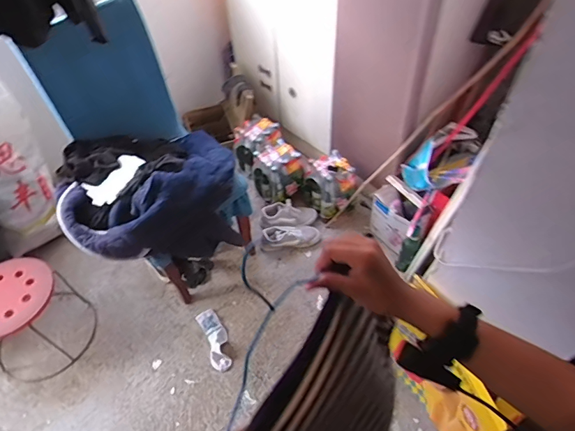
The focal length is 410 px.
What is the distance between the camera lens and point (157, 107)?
1535 mm

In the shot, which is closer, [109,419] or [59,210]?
[59,210]

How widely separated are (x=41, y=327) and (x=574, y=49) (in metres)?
1.80

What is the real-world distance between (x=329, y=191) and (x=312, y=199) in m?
0.14

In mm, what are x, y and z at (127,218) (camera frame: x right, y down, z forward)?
(-486, 10, 1230)

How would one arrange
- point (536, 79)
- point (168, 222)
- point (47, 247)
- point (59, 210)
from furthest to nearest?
point (47, 247)
point (168, 222)
point (59, 210)
point (536, 79)

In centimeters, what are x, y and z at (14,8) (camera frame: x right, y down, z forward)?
(-50.9, -38.7, 75.5)

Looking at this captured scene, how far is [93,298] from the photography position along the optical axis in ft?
5.63

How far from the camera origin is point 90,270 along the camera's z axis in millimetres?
1823

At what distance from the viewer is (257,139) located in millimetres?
1932

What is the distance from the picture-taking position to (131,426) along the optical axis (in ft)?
4.53

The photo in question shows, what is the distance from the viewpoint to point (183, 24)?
6.692ft

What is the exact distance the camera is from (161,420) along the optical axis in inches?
54.47

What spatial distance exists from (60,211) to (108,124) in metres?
0.45

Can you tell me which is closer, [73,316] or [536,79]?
[536,79]

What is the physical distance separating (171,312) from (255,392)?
0.47 meters

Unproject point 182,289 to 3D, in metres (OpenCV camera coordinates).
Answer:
(-0.416, 0.294, 1.604)

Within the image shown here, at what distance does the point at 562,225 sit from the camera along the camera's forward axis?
86.0cm

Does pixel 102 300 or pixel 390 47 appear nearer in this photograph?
pixel 390 47

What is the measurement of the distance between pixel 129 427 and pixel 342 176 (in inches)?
48.77

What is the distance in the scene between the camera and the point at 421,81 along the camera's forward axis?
148.1 centimetres

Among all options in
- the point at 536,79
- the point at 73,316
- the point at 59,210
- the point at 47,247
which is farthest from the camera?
the point at 47,247

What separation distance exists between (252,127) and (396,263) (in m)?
0.93
